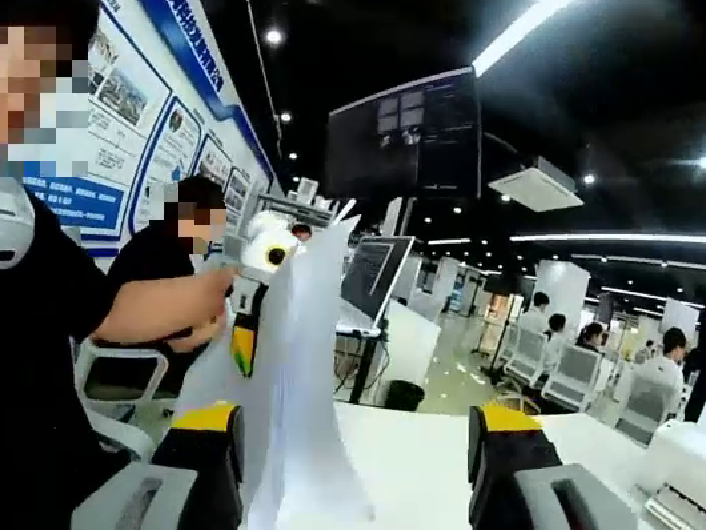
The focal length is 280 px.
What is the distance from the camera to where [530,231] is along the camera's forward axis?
433.7 cm

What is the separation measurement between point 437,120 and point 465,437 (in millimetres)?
736

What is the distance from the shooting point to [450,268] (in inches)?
204.01

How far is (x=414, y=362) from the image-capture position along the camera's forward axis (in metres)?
1.956

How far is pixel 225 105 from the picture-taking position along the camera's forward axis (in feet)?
7.617

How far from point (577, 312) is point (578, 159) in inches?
161.63

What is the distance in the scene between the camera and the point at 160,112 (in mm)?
1356

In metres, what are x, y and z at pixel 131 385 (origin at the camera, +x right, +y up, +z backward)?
(-0.777, -0.403, -0.680)

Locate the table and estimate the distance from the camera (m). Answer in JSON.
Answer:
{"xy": [408, 492], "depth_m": 0.290}

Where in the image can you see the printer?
[694,458]

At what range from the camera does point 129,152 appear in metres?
1.205

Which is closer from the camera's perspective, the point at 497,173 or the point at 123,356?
the point at 123,356

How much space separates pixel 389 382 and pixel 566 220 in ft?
12.442

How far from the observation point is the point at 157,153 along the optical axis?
60.14 inches

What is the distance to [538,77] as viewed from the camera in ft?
4.906

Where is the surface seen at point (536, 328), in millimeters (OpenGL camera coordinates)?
(2055, -679, -2602)

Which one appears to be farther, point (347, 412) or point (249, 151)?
point (249, 151)

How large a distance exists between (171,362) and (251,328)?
2.678 feet

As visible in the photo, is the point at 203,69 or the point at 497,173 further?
the point at 497,173
